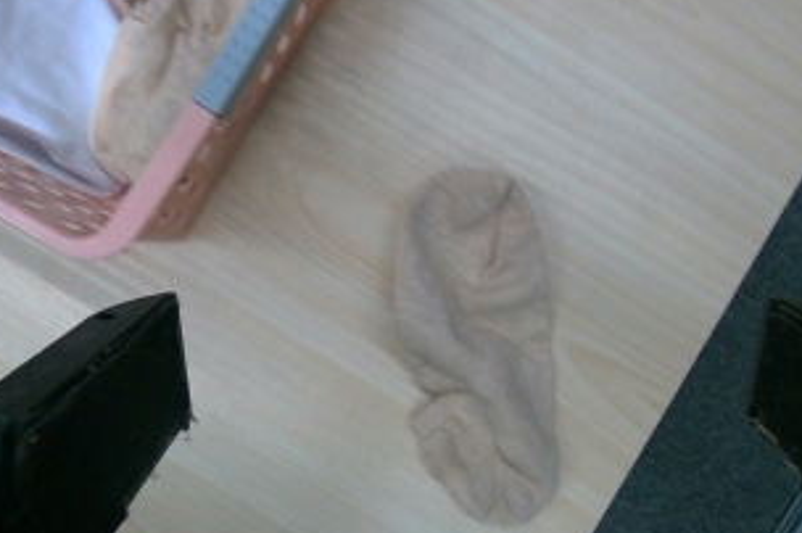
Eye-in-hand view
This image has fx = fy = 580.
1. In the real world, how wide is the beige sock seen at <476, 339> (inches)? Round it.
3 in.
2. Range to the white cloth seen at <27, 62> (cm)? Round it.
25 cm.
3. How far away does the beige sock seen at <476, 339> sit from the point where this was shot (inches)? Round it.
11 in.
